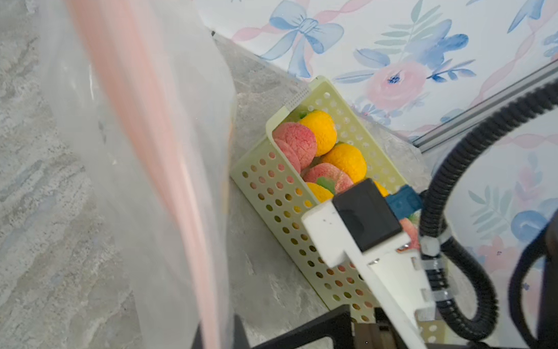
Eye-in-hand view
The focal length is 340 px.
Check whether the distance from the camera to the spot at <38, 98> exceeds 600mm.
no
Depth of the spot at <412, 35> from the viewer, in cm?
~65.2cm
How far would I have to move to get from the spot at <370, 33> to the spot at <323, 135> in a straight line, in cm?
~25.2cm
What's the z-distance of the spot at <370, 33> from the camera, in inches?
~24.6in
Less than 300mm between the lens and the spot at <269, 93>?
no
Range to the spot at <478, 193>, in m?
~0.864m
